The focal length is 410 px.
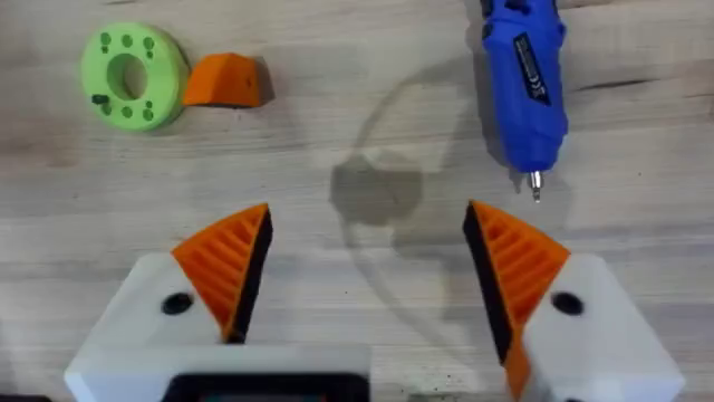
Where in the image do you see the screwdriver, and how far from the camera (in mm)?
[524, 77], 276 mm

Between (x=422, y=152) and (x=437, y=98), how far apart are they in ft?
0.146

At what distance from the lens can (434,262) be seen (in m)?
0.353

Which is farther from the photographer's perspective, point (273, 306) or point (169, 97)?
point (273, 306)

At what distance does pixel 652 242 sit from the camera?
325 mm

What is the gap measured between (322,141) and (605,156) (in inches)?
8.86

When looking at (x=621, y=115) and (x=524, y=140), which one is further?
(x=621, y=115)

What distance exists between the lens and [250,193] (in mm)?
365

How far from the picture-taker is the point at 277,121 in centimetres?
34.9

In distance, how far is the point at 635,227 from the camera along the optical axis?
32.4 cm

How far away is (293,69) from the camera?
33.9 centimetres

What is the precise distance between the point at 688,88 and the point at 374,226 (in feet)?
0.851

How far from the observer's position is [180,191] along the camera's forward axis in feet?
1.227

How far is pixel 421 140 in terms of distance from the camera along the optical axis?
335 millimetres

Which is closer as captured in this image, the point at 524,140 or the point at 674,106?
the point at 524,140

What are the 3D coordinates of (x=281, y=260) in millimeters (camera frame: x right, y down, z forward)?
(-73, 60, 373)

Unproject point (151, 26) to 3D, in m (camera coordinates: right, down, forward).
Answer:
(-0.181, -0.144, 0.349)

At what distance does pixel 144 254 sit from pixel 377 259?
0.225 m
